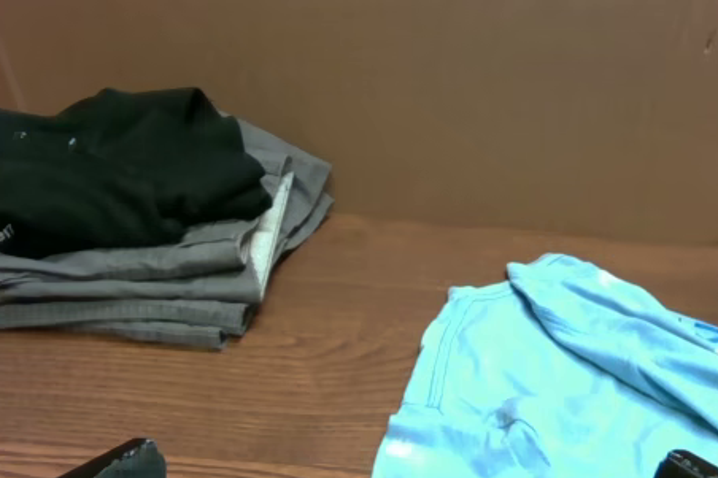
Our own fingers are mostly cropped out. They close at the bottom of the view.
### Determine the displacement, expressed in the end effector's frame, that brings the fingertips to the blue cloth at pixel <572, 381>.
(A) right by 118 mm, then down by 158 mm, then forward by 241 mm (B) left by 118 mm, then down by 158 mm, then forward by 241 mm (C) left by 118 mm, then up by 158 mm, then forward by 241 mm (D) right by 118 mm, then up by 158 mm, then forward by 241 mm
(A) right by 118 mm, then down by 158 mm, then forward by 241 mm

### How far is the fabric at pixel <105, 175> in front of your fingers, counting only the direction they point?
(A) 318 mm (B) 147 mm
(A) 318 mm

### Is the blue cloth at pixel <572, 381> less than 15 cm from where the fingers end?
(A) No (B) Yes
(A) No

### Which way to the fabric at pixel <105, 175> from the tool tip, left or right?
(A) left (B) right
(A) left

